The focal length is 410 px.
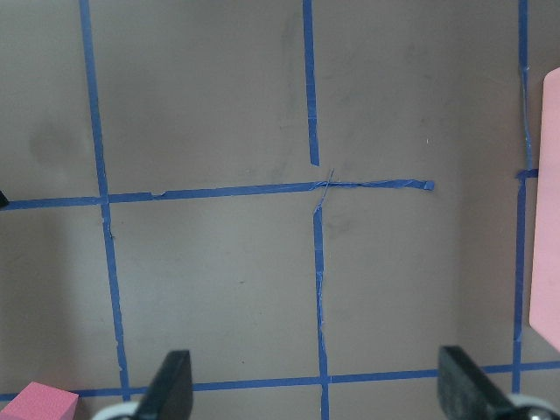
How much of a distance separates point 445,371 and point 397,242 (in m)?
0.344

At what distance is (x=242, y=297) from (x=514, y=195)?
0.335 m

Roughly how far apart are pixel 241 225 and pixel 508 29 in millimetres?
364

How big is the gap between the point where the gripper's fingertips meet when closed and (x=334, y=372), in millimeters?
367

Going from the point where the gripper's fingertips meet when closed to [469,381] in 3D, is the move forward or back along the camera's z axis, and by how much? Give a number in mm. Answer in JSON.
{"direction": "back", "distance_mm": 40}

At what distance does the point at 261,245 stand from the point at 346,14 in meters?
0.270

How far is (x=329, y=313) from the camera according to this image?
48.5cm

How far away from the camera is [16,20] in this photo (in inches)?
17.11

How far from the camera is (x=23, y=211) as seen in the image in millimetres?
465

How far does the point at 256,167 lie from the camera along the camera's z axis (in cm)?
45.9

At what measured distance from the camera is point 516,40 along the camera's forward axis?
0.440 metres

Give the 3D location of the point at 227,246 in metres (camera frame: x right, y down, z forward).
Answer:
(-0.063, 0.041, 0.472)

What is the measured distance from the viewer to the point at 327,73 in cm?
44.4

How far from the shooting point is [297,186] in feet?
1.517

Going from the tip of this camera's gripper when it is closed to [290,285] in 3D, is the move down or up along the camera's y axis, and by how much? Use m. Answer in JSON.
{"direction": "down", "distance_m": 0.030}

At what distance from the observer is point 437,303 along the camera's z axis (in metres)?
0.483

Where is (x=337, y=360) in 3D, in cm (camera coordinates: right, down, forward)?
(6.8, 18.2, 49.3)

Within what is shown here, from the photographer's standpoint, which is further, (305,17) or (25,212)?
(25,212)

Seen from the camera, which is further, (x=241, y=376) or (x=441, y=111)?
(x=241, y=376)

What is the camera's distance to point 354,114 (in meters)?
0.451

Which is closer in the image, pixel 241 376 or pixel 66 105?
pixel 66 105

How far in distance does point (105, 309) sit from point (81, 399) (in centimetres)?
12.3

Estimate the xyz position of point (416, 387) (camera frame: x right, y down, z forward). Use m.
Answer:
(0.167, 0.217, 0.499)

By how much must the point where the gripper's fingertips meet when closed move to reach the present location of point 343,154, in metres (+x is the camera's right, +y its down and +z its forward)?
(0.058, -0.122, 0.297)

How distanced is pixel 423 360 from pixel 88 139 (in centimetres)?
47.0
